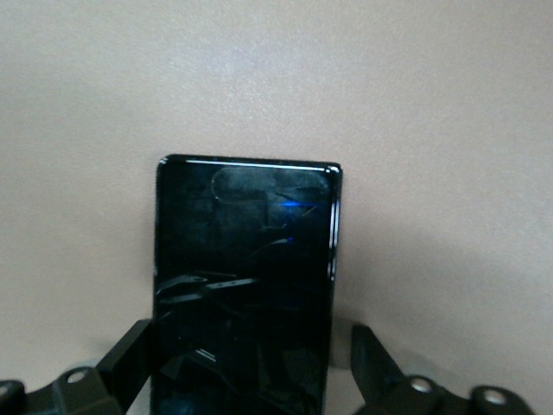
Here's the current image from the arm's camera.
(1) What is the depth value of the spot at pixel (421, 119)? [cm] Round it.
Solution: 13 cm.
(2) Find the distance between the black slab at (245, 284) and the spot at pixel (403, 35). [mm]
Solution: I'd say 115 mm.
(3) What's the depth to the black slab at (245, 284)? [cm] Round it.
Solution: I'd estimate 13 cm.
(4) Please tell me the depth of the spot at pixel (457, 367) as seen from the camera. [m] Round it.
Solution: That's 0.14 m.
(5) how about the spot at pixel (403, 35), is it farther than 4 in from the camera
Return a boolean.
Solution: True
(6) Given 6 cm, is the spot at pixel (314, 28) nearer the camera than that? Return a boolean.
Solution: False
